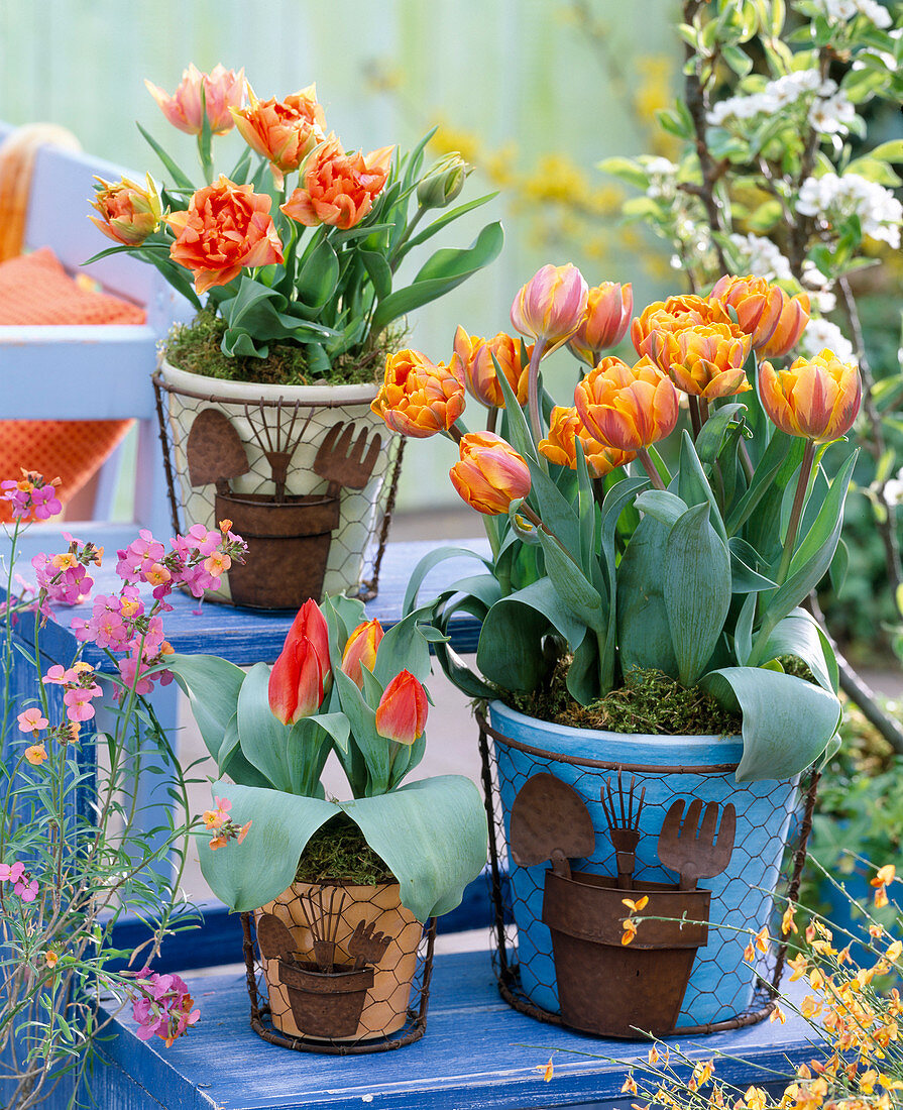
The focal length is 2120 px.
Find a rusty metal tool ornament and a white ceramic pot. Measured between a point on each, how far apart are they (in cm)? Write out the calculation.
Rusty metal tool ornament: pixel (278, 512), depth ~ 145.3 cm
White ceramic pot: pixel (302, 459), depth ~ 145.3 cm
Gap across the image ~ 3.9 cm
Depth gap = 145.3 - 145.3 = 0.0 cm
Straight-line distance = sqrt(gap across the image**2 + depth gap**2) = sqrt(3.9**2 + 0.0**2) = 3.9 cm
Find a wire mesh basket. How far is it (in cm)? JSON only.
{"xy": [730, 889], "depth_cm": 134.5}
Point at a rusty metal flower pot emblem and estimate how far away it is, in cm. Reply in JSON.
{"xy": [605, 901], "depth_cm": 132.3}
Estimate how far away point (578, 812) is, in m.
1.32
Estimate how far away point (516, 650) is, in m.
1.39
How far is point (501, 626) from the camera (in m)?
1.38
